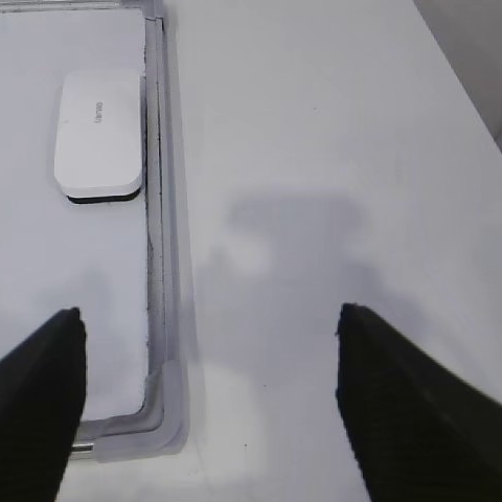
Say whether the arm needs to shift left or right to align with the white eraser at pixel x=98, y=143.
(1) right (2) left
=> (2)
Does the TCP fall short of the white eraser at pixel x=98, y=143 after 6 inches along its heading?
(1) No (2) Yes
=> (2)
